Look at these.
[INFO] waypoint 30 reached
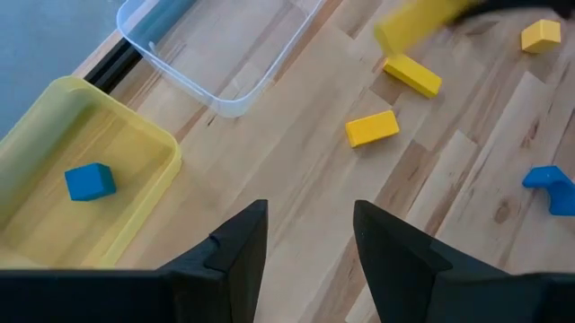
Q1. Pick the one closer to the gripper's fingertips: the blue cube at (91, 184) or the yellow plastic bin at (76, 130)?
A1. The blue cube

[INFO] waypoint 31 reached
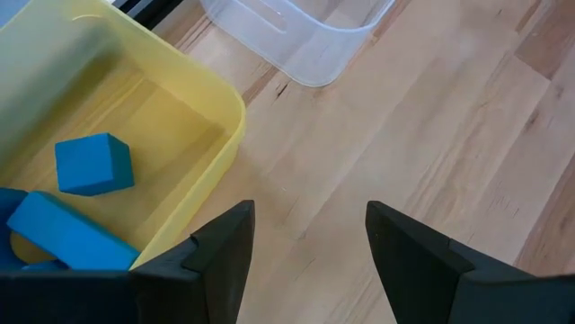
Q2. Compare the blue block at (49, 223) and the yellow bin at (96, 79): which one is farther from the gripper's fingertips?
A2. The yellow bin

